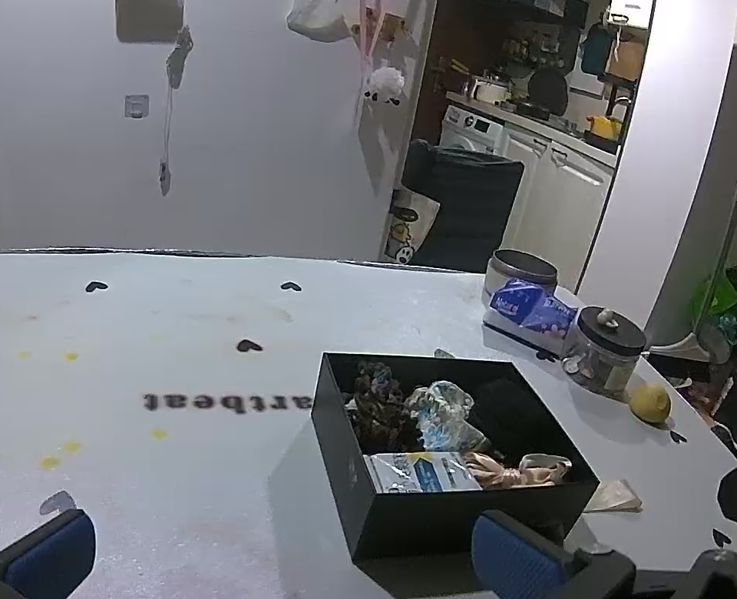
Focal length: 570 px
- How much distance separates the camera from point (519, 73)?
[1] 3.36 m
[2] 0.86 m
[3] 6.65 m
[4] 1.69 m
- 1
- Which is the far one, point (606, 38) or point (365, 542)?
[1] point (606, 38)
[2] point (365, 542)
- 1
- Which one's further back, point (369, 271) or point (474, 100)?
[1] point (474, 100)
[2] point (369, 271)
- 1
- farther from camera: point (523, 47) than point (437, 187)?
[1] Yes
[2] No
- 1
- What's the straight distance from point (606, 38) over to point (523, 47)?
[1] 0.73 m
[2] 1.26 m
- 1
